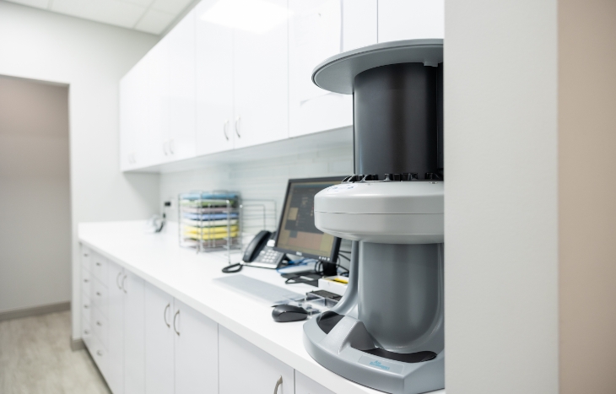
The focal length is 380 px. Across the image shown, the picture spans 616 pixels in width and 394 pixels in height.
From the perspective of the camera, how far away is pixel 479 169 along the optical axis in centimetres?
50

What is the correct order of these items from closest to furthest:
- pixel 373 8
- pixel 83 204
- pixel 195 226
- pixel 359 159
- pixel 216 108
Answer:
pixel 359 159
pixel 373 8
pixel 216 108
pixel 195 226
pixel 83 204

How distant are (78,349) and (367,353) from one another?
3.45 m

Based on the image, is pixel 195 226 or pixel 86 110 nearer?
pixel 195 226

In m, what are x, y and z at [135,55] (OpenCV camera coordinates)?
(-1.64, -1.35, 3.66)

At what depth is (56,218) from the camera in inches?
169

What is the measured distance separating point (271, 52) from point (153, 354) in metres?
1.41

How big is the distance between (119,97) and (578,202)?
3863 millimetres

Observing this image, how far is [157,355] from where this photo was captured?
65.9 inches

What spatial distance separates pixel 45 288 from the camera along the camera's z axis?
4.20 metres

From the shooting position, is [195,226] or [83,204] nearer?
[195,226]

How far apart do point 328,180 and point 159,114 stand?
5.42ft

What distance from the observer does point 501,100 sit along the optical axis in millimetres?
477

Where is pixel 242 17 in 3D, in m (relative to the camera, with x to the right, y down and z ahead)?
(-0.29, -0.80, 1.72)

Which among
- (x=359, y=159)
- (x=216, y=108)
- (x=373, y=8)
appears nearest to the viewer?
(x=359, y=159)

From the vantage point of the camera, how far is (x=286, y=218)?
6.06 ft

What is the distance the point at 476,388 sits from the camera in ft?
1.67

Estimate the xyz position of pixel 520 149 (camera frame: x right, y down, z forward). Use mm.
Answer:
(253, -56, 458)

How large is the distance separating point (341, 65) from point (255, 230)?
1.72 metres

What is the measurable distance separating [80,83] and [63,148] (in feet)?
4.31

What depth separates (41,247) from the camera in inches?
166

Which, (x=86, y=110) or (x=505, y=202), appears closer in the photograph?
(x=505, y=202)

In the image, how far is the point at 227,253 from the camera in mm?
2248
